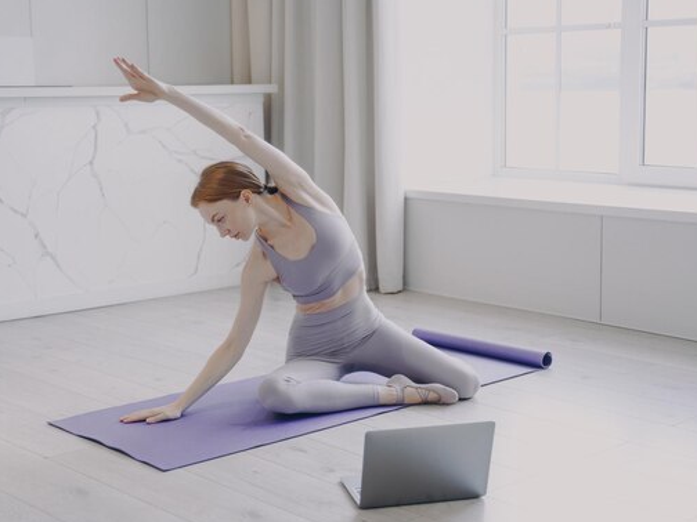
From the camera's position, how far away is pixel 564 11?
502 centimetres

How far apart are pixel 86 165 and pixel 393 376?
191 centimetres

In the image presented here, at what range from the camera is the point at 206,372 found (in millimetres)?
3109

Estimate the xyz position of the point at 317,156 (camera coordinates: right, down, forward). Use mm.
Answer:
(-133, -448, 5036)

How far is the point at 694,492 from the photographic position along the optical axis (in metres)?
2.53

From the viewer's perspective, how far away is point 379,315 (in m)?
3.33

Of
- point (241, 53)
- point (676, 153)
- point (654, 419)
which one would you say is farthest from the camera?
point (241, 53)

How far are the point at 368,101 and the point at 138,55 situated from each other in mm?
1088

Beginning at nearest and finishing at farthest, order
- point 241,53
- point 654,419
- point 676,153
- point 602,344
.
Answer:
point 654,419
point 602,344
point 676,153
point 241,53

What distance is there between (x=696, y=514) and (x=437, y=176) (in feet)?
9.47

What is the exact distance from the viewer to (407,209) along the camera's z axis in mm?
4971

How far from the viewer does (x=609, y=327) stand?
4197 mm

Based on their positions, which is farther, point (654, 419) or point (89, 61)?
point (89, 61)

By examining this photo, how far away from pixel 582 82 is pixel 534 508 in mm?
2897

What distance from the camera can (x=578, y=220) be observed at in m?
4.29

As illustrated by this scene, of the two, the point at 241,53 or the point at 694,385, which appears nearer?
the point at 694,385

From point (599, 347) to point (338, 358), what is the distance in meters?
1.08

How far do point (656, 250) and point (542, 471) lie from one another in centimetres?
156

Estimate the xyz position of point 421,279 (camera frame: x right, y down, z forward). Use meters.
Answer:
(0.31, 0.08, 4.95)

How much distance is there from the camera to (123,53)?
520cm

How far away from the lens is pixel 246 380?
355 cm

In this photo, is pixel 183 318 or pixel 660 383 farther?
pixel 183 318

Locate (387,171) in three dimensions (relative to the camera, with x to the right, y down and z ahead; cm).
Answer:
(16, -37, 485)
